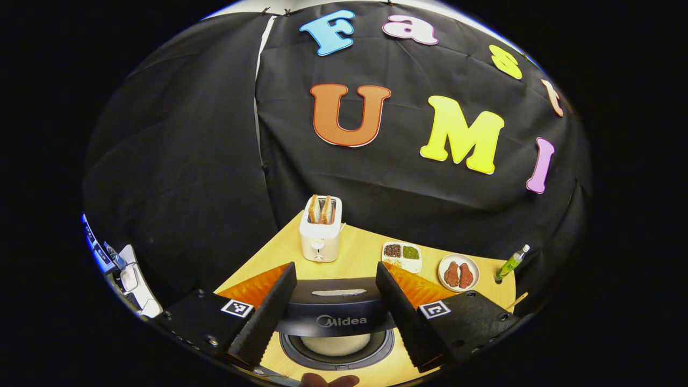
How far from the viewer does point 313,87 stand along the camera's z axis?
553 millimetres

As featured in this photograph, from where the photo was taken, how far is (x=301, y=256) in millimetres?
504

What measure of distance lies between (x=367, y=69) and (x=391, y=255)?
0.76 meters

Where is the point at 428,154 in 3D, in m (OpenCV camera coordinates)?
(0.313, -0.173, 0.558)

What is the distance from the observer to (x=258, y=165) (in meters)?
0.77

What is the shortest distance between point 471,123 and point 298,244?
31.13 inches

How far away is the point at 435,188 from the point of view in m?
0.61

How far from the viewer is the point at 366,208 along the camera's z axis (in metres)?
0.74

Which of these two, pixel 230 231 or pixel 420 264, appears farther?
pixel 230 231

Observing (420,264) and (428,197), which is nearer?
(420,264)

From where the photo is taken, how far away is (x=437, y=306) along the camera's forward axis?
64mm

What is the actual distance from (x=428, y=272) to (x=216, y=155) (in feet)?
3.12

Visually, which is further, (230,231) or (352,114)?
(230,231)

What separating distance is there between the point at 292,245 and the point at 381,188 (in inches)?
16.39

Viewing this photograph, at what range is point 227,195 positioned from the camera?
66.4cm

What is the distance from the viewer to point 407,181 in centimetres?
63.2

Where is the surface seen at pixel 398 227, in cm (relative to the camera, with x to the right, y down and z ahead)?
(24.8, 16.3, 73.8)
